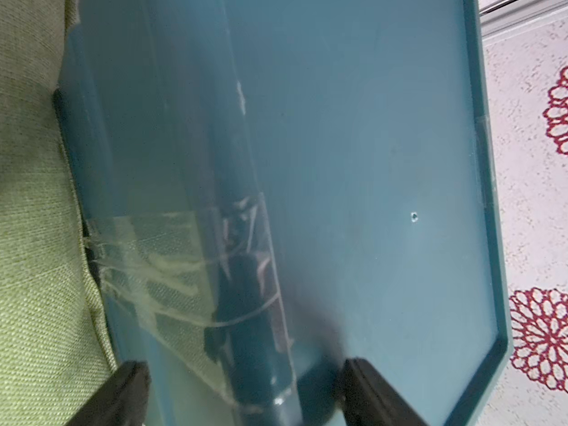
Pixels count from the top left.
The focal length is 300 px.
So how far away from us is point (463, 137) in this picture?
16.4 centimeters
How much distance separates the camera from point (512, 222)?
62.8 centimeters
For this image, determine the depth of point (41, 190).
14.1 centimeters
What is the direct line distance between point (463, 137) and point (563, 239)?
57.1 centimeters
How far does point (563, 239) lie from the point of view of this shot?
57.9 centimeters
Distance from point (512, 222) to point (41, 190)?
73.5 centimeters
